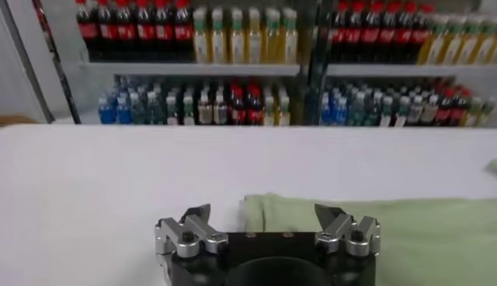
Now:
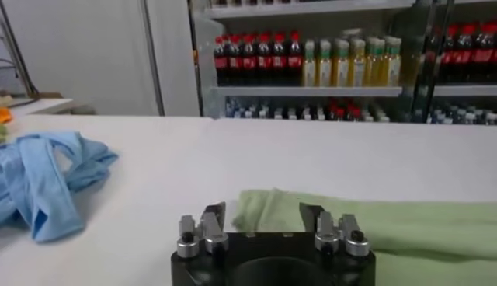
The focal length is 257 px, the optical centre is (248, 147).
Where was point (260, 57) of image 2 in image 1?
[139, 26]
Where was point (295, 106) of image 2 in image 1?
[194, 85]
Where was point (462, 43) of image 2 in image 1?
[353, 21]
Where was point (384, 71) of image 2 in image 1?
[281, 47]
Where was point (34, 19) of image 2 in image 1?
out of view
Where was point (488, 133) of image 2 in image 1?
[349, 138]
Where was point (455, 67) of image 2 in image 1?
[348, 46]
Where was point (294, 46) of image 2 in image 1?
[180, 14]
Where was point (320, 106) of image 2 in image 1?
[221, 84]
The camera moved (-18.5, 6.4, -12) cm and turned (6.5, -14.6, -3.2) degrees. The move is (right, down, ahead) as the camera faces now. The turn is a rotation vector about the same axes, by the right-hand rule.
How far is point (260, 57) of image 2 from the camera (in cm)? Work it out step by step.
Match in image 1: (139, 26)
Lens distortion: small
With the camera's turn undone = (139, 26) rotated by (-6.5, 14.6, 3.2) degrees = (218, 63)
Parallax in x = 218 − 260 = -42 px
Pixels from centre = 218 − 248 = -30 px
Depth = (focal length × move right − pixels from centre × move ahead) ÷ parallax = (257 × (-18.5) − (-30) × (-12)) ÷ (-42) = (-4754.5 − 360) ÷ (-42) = -5114.5 ÷ (-42) = 121.8 cm
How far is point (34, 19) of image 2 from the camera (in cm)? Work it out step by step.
Match in image 1: out of view, so can't triangulate
Depth ≈ 204.6 cm
